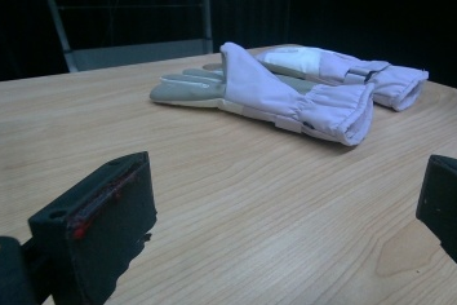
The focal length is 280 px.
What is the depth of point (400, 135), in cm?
28.2
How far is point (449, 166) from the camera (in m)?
0.079
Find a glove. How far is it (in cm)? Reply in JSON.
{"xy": [316, 65], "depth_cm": 38.2}
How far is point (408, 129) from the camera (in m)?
0.294
